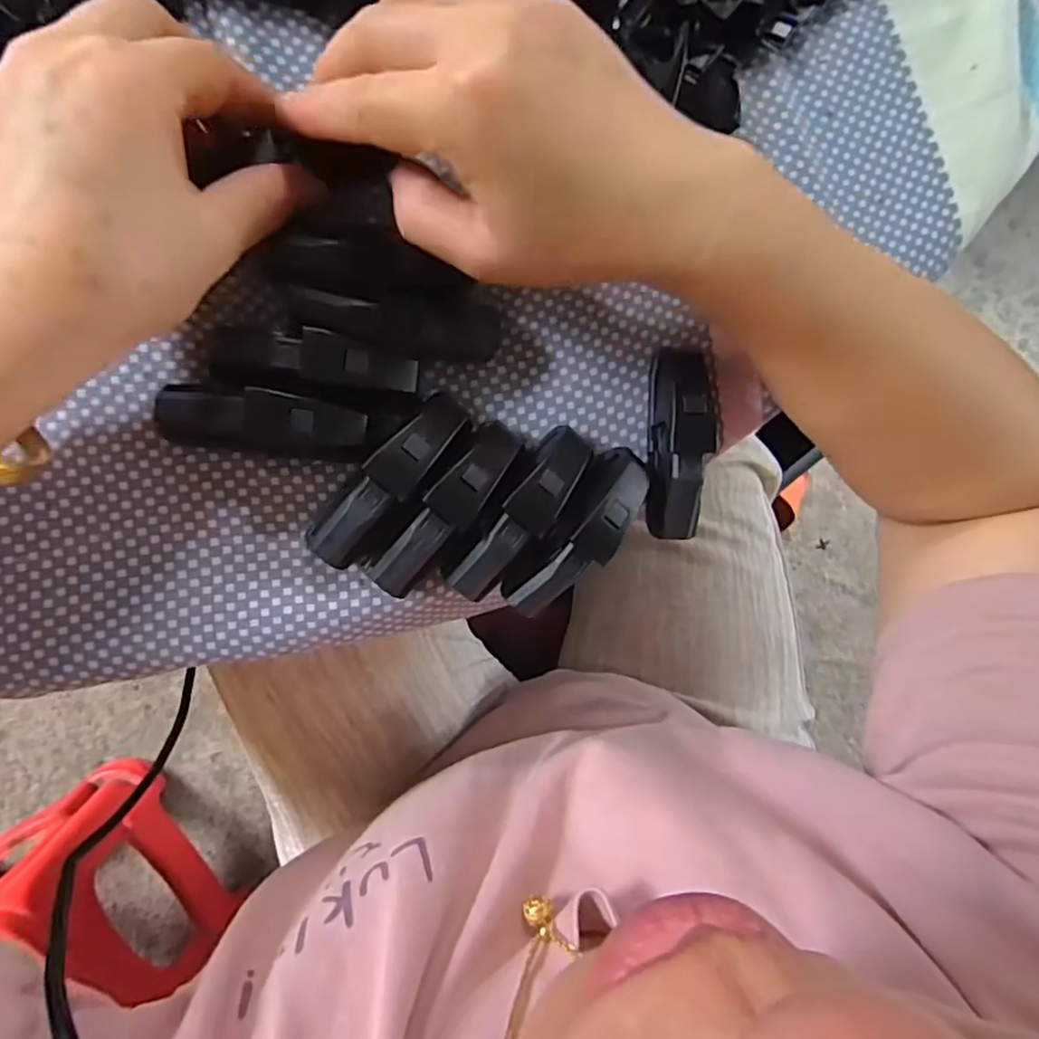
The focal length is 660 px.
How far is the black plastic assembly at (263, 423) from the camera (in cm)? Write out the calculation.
Endpoints: (154, 406), (392, 434)
True span: about 8.3 cm
Apparent span = sqrt((392 - 154)^2 + (434 - 406)^2) = 240 px
Distance from the camera = focal length * true span / apparent span = 660 * 8.3 / 240 = 22.8 cm
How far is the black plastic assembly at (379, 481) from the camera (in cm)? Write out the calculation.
Endpoints: (456, 404), (322, 561)
True span: about 7.3 cm
Apparent span = sqrt((456 - 322)^2 + (561 - 404)^2) = 206 px
Distance from the camera = focal length * true span / apparent span = 660 * 7.3 / 206 = 23.4 cm
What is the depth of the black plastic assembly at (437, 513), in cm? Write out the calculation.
Endpoints: (512, 434), (382, 590)
True span: about 7.4 cm
Apparent span = sqrt((512 - 382)^2 + (590 - 434)^2) = 203 px
Distance from the camera = focal length * true span / apparent span = 660 * 7.4 / 203 = 24.1 cm
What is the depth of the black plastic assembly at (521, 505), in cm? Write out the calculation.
Endpoints: (579, 436), (468, 599)
True span: about 7.3 cm
Apparent span = sqrt((579 - 468)^2 + (599 - 436)^2) = 197 px
Distance from the camera = focal length * true span / apparent span = 660 * 7.3 / 197 = 24.5 cm
